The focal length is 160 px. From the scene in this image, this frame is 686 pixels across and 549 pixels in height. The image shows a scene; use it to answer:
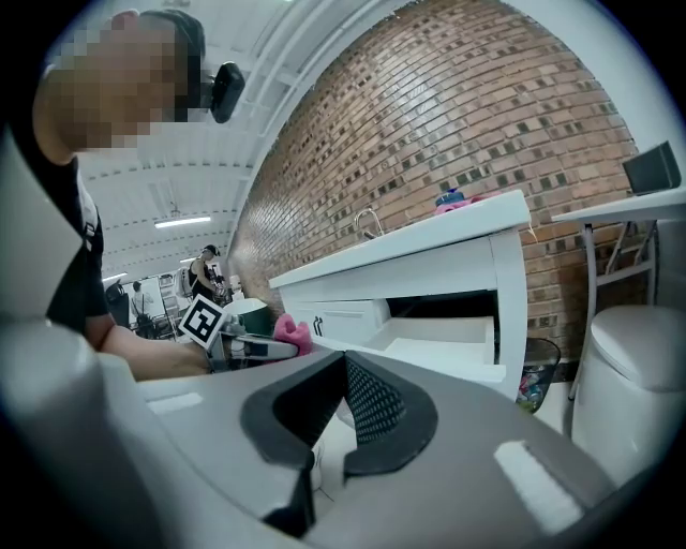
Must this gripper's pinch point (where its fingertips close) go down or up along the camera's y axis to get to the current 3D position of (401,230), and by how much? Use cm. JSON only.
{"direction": "up", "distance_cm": 13.2}

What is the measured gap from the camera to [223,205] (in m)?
3.230

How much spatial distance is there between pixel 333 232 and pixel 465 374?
3.722ft

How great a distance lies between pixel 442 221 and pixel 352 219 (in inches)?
32.41

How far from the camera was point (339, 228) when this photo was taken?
1108 mm

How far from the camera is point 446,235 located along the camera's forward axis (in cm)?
23.6

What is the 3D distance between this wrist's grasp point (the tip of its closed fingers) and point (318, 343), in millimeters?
154

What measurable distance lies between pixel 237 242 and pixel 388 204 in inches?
174.44

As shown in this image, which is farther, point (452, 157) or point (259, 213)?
point (259, 213)

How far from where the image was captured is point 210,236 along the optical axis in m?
4.062

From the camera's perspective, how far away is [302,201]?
135.5 cm

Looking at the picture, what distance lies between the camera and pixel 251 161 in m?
2.235

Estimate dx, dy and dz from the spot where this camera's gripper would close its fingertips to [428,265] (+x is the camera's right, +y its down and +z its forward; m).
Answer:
(0.170, -0.066, 0.190)

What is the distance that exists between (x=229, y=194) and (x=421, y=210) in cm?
390.8

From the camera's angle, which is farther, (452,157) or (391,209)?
(391,209)

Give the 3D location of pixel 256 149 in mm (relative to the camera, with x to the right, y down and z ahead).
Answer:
(-1393, -1941, 2011)

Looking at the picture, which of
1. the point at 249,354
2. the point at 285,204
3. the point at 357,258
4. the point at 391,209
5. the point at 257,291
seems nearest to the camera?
the point at 249,354

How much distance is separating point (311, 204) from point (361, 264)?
109.4 centimetres

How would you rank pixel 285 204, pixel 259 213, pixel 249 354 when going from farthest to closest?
pixel 259 213 → pixel 285 204 → pixel 249 354

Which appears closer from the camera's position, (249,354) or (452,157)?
(249,354)

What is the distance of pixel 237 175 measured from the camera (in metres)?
2.296

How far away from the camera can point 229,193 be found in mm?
2888

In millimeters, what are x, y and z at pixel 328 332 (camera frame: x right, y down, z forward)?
(-63, 235, 601)

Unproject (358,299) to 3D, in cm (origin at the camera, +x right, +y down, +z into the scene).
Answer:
(3.9, 7.9, 46.0)

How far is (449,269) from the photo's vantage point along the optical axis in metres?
0.269

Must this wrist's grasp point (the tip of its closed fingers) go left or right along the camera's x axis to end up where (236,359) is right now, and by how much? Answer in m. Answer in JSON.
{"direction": "left", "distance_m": 0.161}

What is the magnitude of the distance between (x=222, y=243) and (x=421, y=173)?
228.23 inches
